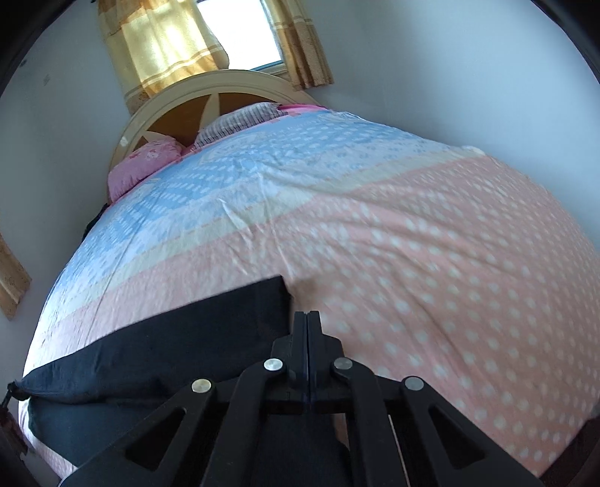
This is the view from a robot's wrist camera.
1. Work out how far the spot at pixel (274, 249) is from the camera's viewpoint.
27.6 centimeters
2. Along the camera's depth axis, how much farther is the spot at pixel (343, 288) than the spot at pixel (434, 373)?
7.9 centimeters
3. Depth-wise, the spot at pixel (358, 217) or the spot at pixel (252, 377): which comes first?
the spot at pixel (252, 377)
